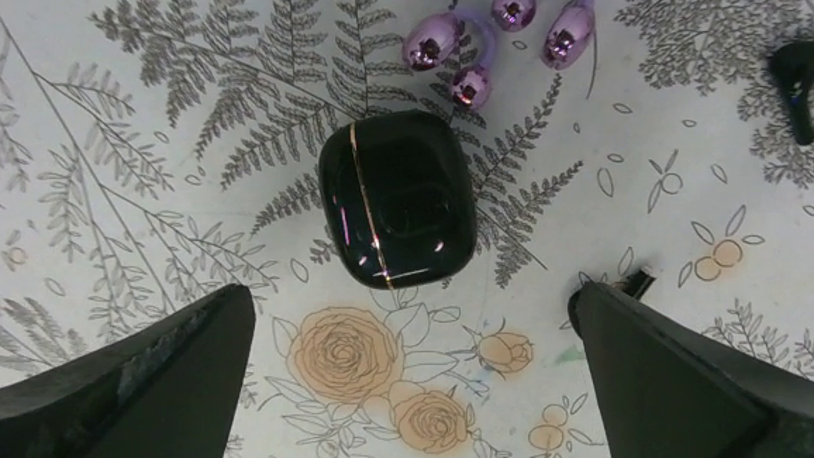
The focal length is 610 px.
Query: If you faced the camera, which of your ears, right or left, would be farther from the black earbud at x=804, y=62?
Result: Right
Query: Would the horizontal pixel coordinate of the centre be smaller than that of the black earbud at x=804, y=62?
Result: Yes
